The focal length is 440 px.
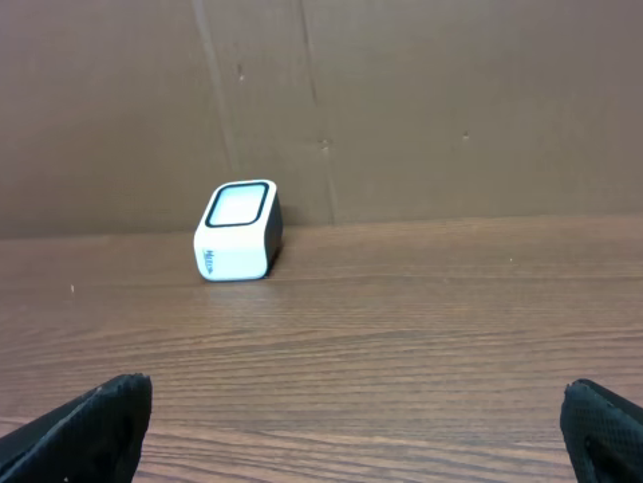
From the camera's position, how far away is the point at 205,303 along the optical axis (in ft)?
1.671

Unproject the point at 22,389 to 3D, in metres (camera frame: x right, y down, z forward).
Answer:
(-0.275, 0.137, 0.422)

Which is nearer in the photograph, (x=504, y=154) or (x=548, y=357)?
(x=548, y=357)

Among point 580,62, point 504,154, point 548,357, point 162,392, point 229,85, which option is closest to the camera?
point 548,357

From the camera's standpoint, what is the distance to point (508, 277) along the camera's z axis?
0.458 meters

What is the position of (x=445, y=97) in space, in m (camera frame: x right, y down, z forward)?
(0.161, -0.187, 0.550)

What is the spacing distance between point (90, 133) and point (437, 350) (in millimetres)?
626

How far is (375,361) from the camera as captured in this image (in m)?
0.375

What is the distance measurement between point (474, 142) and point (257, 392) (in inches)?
16.31

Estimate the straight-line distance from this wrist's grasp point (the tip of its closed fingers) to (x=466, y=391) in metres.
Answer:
0.269

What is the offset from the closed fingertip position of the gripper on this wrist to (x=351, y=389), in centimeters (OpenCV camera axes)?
(1.7, 8.5, 25.6)

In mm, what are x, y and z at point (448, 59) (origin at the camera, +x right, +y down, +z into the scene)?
(159, -228, 531)

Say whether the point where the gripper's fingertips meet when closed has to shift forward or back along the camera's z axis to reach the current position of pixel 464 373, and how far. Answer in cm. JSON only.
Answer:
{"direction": "forward", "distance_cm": 25.0}

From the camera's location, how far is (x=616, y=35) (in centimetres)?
47.3

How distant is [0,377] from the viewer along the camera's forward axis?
0.445 m

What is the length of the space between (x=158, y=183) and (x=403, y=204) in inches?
15.35

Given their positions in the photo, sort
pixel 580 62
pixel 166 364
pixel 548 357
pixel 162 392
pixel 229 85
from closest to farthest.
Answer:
pixel 548 357
pixel 162 392
pixel 166 364
pixel 580 62
pixel 229 85

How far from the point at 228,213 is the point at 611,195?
50.5 cm

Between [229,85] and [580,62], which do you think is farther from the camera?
[229,85]

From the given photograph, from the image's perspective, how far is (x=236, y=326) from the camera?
45.9cm

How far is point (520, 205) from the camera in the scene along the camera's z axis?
23.07 inches

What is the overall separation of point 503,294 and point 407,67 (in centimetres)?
30.8

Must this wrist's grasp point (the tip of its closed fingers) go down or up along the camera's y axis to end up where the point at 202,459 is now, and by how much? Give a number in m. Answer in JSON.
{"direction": "down", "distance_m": 0.120}

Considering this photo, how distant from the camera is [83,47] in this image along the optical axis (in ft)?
2.115

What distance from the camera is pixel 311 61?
1.878 ft

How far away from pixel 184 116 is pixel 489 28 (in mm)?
434

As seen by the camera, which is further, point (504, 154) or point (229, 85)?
point (229, 85)
